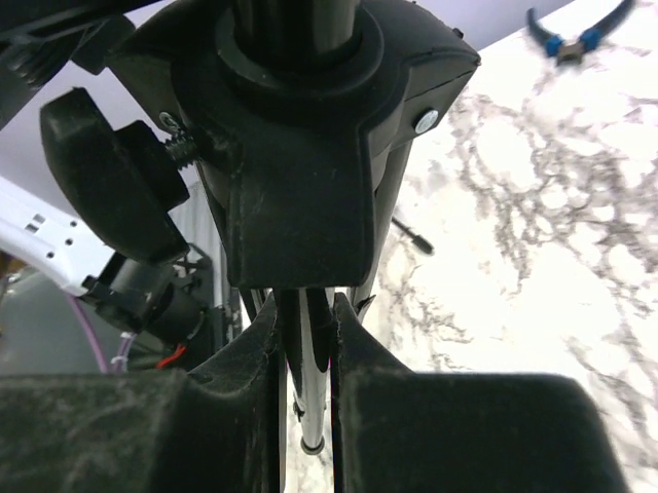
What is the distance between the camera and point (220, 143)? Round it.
9 cm

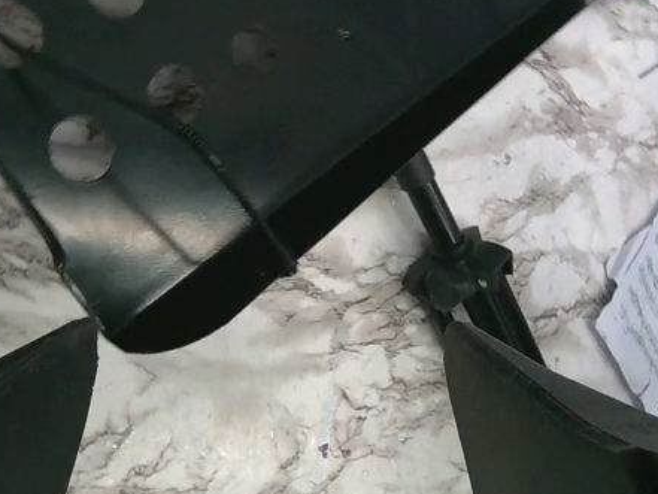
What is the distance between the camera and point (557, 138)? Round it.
47 cm

